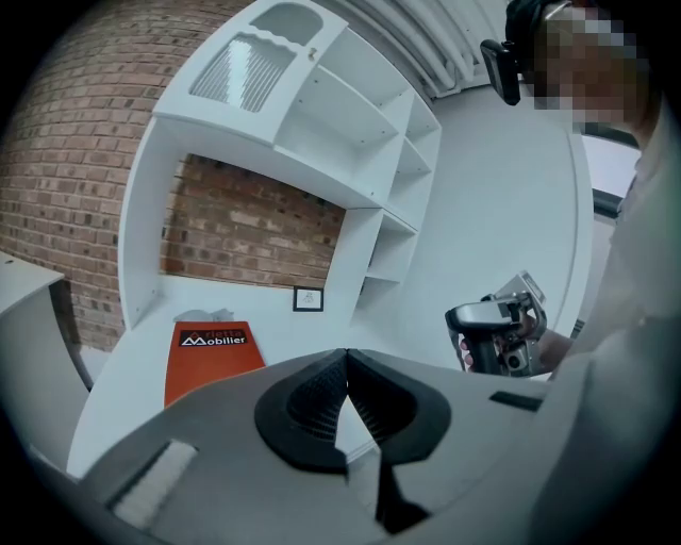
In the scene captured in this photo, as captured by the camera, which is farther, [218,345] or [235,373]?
[218,345]

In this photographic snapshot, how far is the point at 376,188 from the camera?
22.94 inches

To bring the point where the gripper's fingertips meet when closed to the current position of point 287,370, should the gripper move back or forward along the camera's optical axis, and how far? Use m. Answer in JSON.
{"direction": "back", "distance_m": 0.035}

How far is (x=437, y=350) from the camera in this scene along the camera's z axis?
824 millimetres

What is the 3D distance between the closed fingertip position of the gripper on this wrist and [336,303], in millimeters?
600

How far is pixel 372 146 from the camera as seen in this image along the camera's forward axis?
2.011 feet

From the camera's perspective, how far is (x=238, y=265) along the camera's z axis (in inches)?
23.85

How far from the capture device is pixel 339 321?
0.672 m

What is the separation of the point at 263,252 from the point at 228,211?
0.729 feet

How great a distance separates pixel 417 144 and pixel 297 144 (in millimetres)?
699

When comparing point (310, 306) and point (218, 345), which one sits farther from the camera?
point (310, 306)

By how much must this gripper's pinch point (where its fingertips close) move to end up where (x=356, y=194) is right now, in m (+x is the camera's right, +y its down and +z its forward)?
(0.034, -0.307, 0.389)

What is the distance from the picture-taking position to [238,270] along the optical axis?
611 millimetres

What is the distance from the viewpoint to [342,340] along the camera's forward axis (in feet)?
1.877

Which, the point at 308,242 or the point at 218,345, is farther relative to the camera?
the point at 308,242

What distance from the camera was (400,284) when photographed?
773mm

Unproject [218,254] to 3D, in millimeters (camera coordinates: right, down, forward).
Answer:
(-501, -65, 547)

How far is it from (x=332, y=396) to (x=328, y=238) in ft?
2.545

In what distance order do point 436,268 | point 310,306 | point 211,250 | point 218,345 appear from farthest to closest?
point 436,268, point 310,306, point 211,250, point 218,345

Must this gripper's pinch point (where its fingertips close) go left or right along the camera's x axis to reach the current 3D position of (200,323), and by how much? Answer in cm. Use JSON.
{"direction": "left", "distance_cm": 32.8}

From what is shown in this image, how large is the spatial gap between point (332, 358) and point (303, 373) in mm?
25

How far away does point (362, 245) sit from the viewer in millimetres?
626

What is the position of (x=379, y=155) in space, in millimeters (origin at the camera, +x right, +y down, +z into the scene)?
(147, -484, 583)

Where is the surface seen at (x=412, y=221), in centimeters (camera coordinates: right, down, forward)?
(34.4, -24.9, 76.0)

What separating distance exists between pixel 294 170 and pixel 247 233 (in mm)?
335

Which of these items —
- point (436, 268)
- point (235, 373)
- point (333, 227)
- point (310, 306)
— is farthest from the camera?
point (436, 268)

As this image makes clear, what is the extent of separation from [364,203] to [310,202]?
27.4cm
